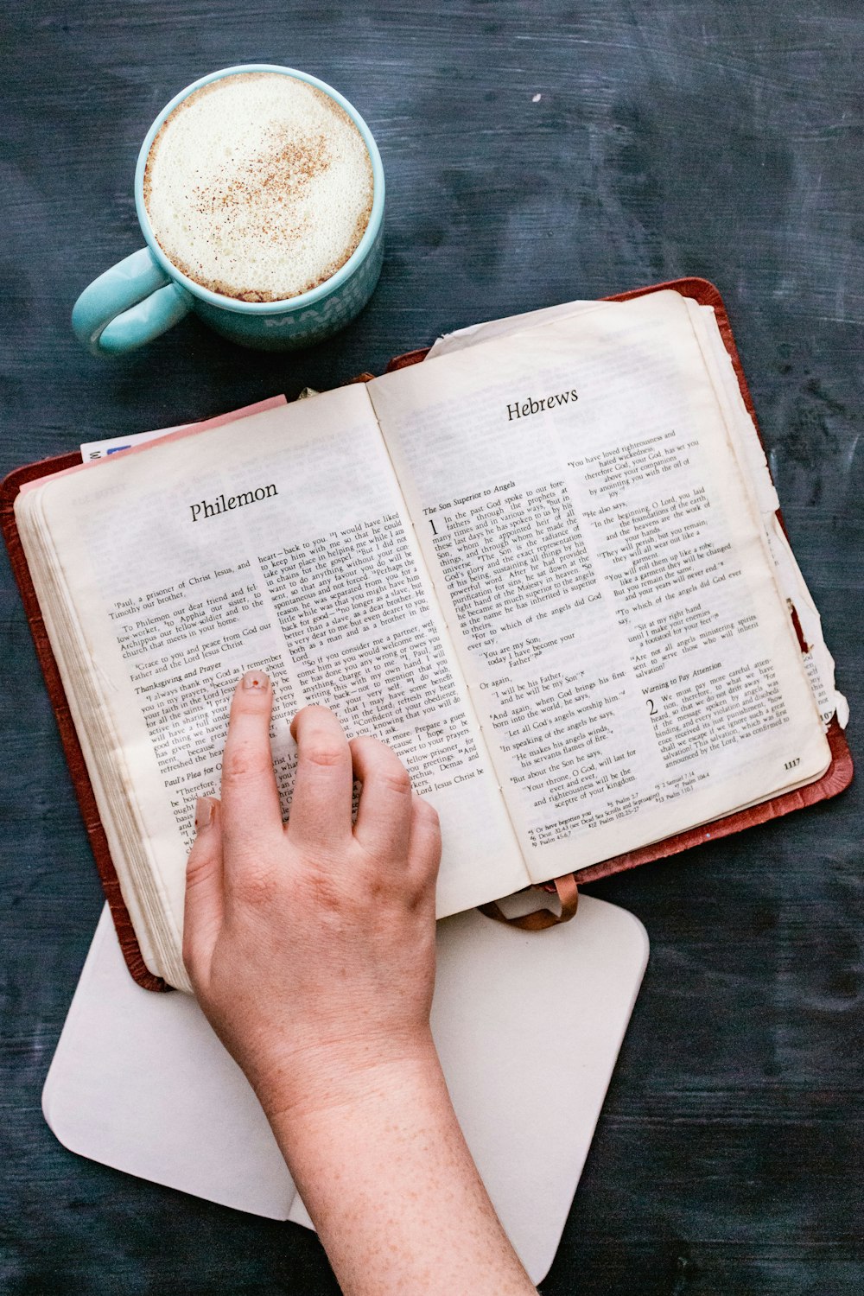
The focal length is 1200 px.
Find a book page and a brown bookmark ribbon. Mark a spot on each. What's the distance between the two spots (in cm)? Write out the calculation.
Book page: pixel (277, 609), depth ≈ 45.9 cm
Brown bookmark ribbon: pixel (540, 914), depth ≈ 47.4 cm
Gap in the image plane ≈ 15.7 cm
Depth gap = 47.4 - 45.9 = 1.5 cm
Distance = sqrt(gap in the image plane^2 + depth gap^2) = sqrt(15.7^2 + 1.5^2) = 15.8 cm
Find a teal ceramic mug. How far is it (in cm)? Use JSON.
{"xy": [176, 295], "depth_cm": 41.2}
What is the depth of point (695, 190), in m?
0.480
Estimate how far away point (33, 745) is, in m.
0.477
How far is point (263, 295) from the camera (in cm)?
40.1
